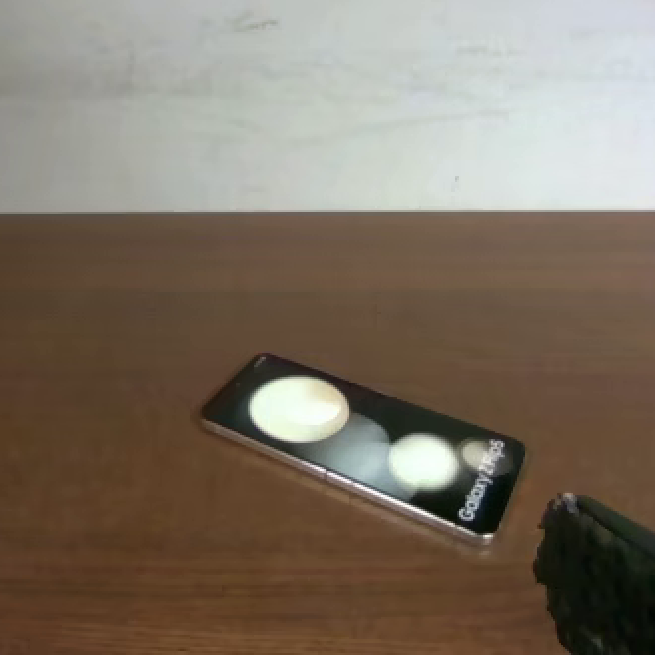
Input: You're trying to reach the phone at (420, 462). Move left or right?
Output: Right.
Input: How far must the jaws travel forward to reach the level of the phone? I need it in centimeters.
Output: 19.5 centimeters.
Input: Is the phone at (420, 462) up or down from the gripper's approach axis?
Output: Down.
